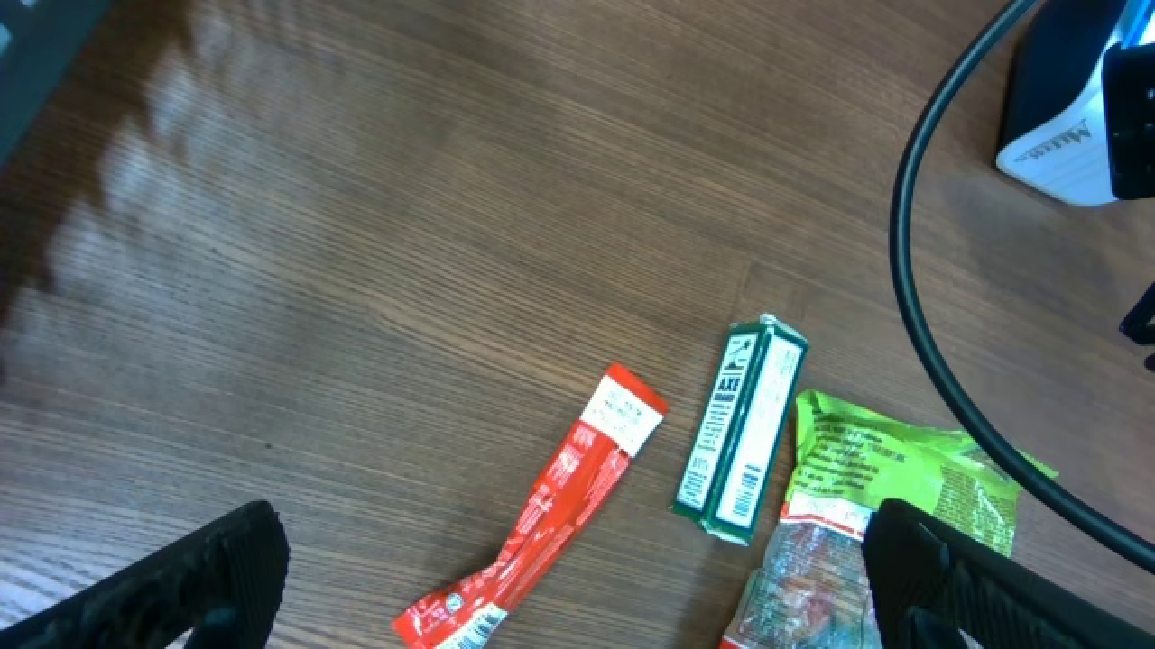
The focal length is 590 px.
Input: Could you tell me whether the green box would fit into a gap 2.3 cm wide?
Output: no
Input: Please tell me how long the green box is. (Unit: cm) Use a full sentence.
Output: The estimated length of the green box is 9.6 cm.
